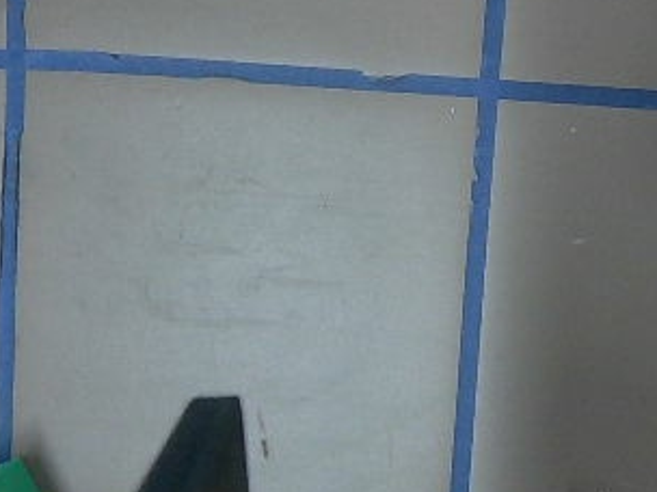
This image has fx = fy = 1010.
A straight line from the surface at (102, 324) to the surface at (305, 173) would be 13.2 cm long.
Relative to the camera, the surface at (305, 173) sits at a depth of 51.4 cm.
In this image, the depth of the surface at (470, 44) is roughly 48.9 cm.
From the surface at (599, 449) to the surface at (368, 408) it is 12.0 cm.
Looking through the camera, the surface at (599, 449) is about 51.1 cm away.
